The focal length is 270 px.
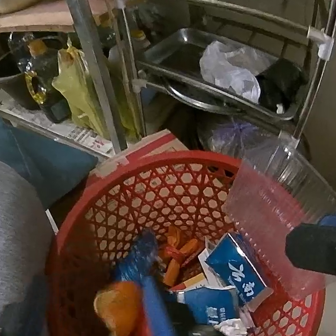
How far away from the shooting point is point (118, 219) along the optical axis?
27.8cm

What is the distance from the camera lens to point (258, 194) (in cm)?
12.7

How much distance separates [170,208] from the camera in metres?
0.31

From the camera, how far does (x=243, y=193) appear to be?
0.442ft

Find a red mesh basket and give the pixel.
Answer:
(186, 181)

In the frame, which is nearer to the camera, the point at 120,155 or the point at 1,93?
the point at 120,155

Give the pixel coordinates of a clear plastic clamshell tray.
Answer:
[270, 217]

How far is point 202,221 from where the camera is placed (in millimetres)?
325

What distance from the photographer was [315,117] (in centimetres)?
77.5

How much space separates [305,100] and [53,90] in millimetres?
656

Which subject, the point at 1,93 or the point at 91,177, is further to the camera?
the point at 1,93

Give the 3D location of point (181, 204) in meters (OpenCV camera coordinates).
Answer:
(0.016, 0.041, 0.309)

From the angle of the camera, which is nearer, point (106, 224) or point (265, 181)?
point (265, 181)

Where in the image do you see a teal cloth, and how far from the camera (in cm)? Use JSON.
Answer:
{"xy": [15, 142], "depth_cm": 26.6}

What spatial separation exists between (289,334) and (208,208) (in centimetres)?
16.5

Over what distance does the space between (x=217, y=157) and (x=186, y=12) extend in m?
0.67

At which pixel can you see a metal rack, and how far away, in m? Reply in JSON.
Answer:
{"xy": [183, 53], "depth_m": 0.563}

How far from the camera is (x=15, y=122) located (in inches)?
36.47

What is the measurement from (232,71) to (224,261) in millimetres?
324

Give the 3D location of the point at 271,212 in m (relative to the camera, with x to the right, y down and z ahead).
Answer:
(0.050, 0.019, 0.122)

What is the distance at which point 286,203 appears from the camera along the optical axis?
119 millimetres
